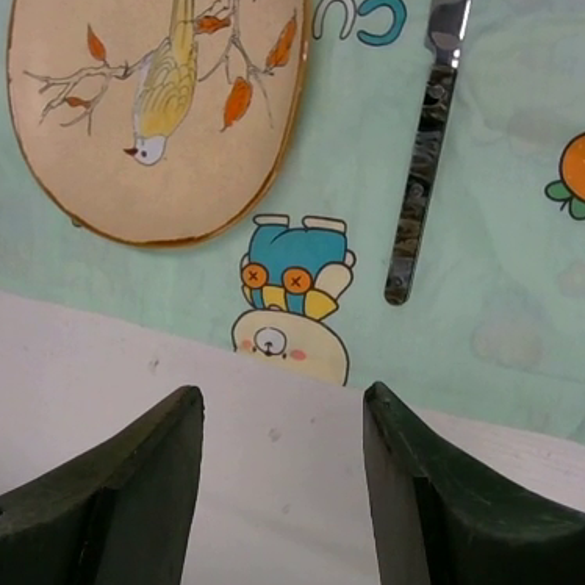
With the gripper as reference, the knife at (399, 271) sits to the right.
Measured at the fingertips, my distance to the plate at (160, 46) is 26.4 centimetres.
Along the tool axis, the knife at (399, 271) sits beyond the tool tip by 13.4 centimetres.
